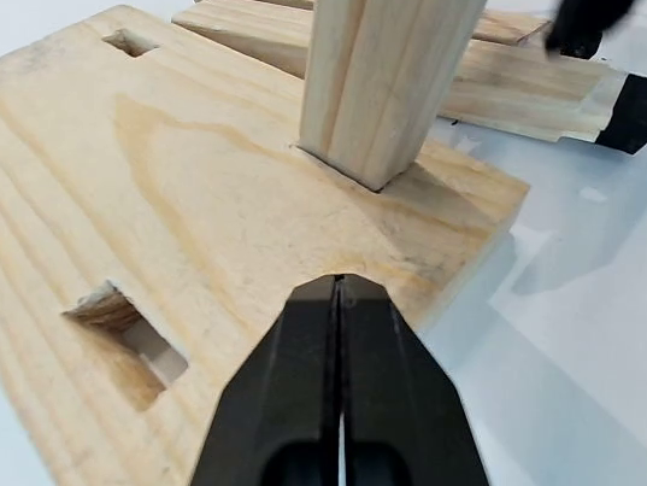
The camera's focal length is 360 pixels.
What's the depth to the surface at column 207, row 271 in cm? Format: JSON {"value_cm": 10.7}
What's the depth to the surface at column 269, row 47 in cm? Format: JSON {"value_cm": 19.1}
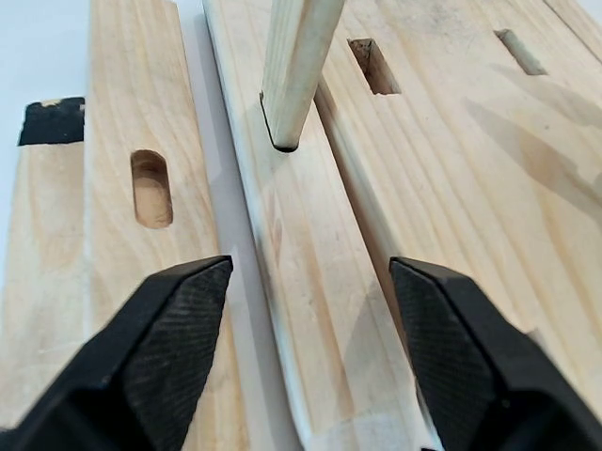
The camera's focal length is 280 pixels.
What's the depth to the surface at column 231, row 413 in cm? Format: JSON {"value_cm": 8.9}
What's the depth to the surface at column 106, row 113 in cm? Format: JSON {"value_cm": 11.1}
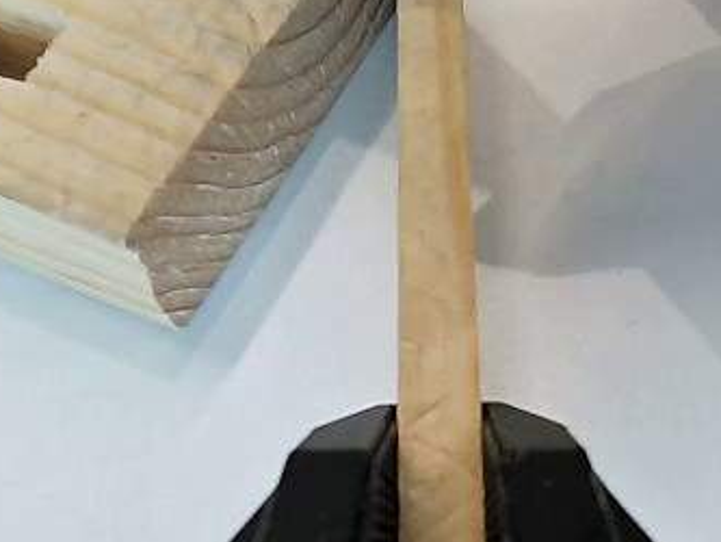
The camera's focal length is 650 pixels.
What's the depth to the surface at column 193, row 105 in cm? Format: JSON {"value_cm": 10.2}
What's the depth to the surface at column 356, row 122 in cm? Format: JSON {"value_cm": 13.2}
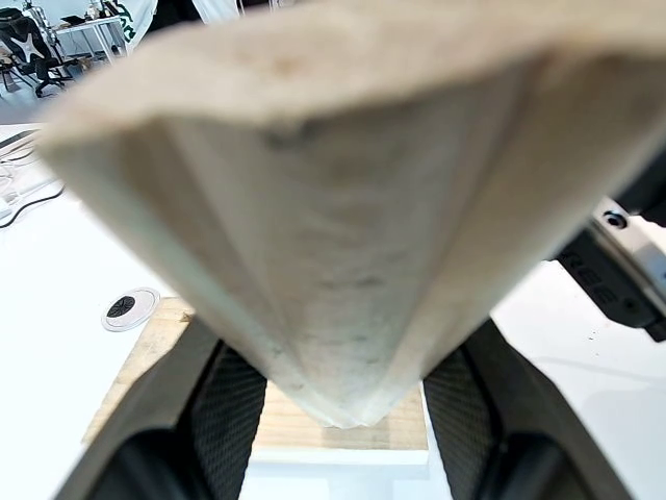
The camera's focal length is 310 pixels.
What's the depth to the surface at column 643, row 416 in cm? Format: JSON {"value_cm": 20.9}
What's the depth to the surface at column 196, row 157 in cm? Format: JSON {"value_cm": 3.6}
